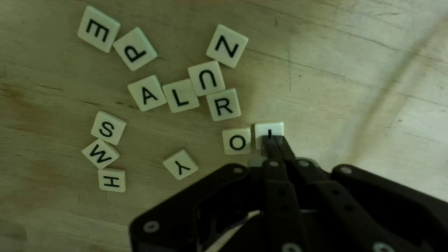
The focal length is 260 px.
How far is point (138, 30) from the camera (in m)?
0.144
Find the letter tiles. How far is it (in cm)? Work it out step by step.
Position in the image: (181, 96)
Endpoints: (166, 100), (194, 92)
Size in pixels = sqrt((194 - 166)^2 + (100 - 92)^2) = 29 px
Real size: about 1.8 cm
Depth = focal length * real size / size in pixels = 260 * 1.8 / 29 = 16.1 cm
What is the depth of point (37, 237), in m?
0.223
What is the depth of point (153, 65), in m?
0.155
